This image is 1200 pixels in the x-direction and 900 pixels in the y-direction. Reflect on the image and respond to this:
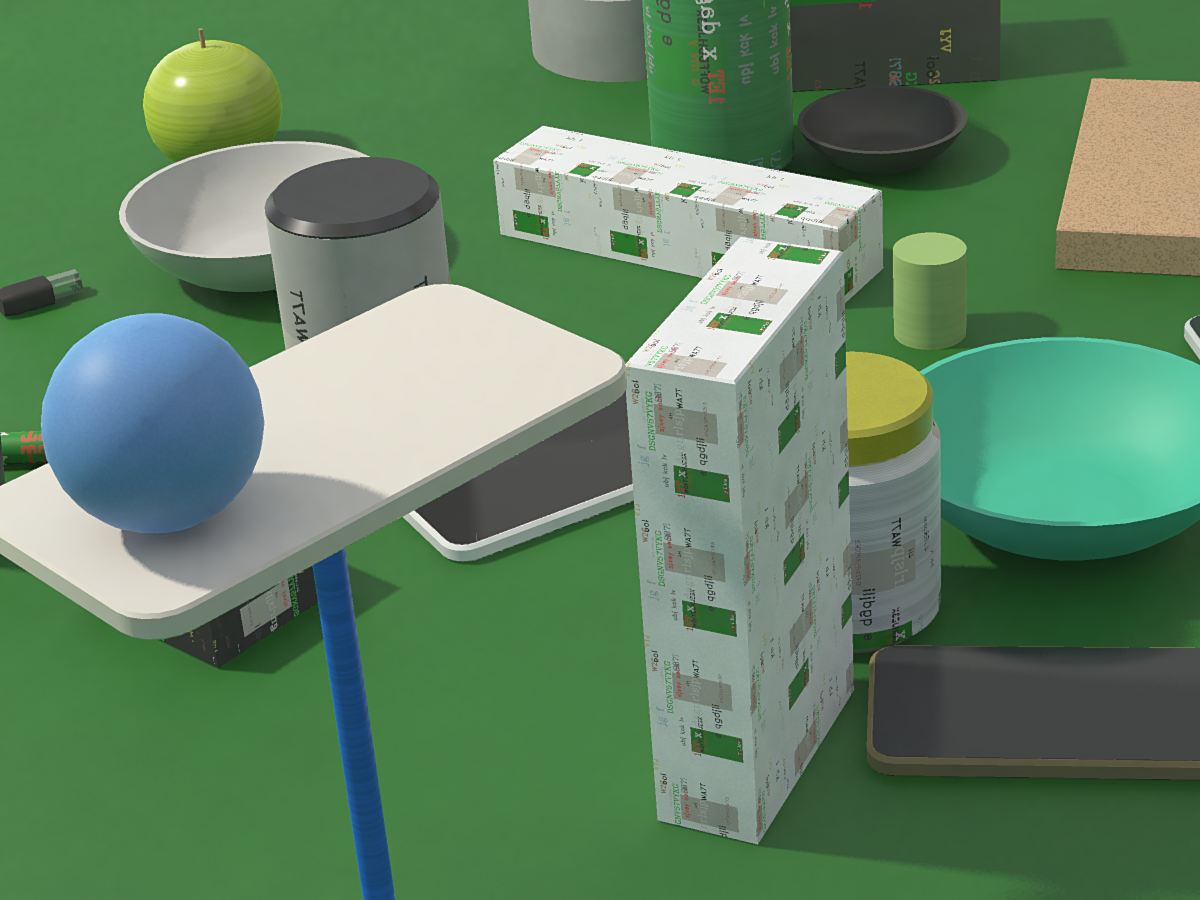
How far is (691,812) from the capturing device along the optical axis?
2.833ft

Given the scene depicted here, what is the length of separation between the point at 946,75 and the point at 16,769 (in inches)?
27.58

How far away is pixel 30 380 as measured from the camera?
3.870 feet

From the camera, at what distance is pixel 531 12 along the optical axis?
1.46 meters

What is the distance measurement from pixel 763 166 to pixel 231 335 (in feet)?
0.95

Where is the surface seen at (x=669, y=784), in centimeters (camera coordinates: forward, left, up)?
(86.1, -2.3, -11.3)

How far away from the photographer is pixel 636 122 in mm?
1387

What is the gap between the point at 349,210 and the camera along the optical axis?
105.4cm

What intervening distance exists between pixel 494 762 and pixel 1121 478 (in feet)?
0.97

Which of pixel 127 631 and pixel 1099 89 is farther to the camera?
pixel 1099 89

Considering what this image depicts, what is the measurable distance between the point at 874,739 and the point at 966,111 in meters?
0.56

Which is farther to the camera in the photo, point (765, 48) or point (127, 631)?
point (765, 48)

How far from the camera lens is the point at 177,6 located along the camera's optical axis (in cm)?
159.2

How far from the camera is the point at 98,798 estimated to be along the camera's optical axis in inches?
35.65

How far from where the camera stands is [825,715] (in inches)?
35.52

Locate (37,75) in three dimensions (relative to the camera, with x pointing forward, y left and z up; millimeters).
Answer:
(1508, 332, 221)

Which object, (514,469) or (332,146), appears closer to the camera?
(514,469)
